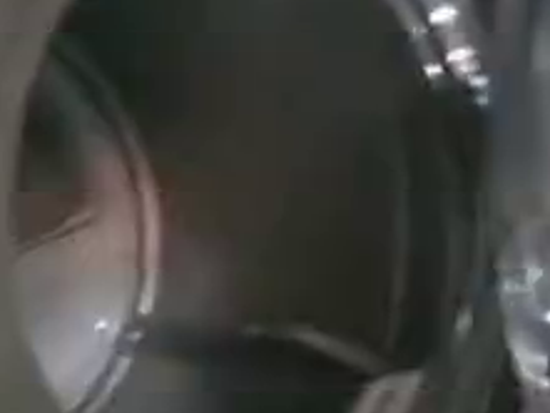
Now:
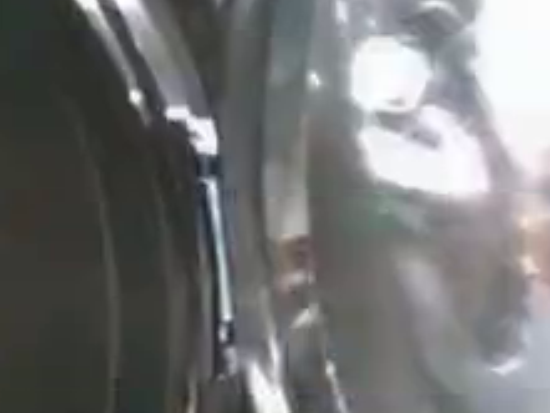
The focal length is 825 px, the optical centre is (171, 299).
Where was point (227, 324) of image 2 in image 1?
[495, 249]
